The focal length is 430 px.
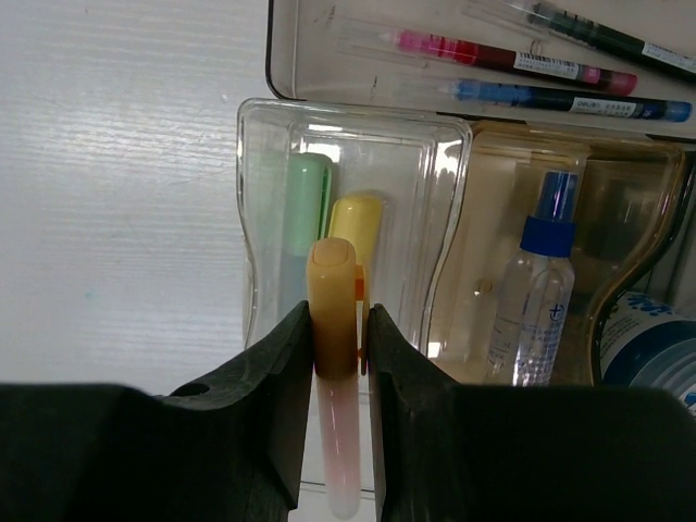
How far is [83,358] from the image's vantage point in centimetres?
23.9

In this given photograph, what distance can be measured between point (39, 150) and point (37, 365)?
0.121 metres

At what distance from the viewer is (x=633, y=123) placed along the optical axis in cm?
20.2

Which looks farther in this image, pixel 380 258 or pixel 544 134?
pixel 380 258

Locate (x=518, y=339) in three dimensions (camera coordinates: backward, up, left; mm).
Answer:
(-212, -41, -80)

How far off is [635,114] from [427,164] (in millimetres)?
98

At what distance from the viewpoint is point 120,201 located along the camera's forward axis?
8.49 inches

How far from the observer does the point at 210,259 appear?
225mm

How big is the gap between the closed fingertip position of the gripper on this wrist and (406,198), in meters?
0.089

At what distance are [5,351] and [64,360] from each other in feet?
0.105

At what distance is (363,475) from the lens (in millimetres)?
264

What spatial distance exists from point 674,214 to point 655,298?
0.326ft

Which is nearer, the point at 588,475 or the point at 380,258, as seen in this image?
the point at 588,475

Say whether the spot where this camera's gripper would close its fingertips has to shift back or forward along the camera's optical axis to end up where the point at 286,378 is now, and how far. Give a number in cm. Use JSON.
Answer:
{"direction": "back", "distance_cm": 6.0}

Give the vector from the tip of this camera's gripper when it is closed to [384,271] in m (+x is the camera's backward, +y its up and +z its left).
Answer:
(-0.078, 0.012, -0.020)

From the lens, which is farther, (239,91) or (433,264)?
(433,264)

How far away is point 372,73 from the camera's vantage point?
0.655ft

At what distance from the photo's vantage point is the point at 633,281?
171 millimetres

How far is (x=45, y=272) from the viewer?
0.738 feet

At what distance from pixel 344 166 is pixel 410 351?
13.3 centimetres

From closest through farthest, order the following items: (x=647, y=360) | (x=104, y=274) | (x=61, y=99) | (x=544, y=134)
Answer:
1. (x=544, y=134)
2. (x=647, y=360)
3. (x=61, y=99)
4. (x=104, y=274)

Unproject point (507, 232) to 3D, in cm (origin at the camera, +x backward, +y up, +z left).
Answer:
(-22.3, 1.3, -7.8)

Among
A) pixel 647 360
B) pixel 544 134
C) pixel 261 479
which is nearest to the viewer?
pixel 261 479

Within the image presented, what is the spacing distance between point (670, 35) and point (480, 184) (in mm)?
108

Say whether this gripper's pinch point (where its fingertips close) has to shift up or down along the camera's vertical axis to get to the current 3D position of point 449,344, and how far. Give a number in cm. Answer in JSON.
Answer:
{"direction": "down", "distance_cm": 2.9}

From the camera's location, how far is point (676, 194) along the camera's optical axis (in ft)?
0.498

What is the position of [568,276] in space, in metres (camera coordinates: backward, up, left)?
(-0.199, -0.009, -0.099)
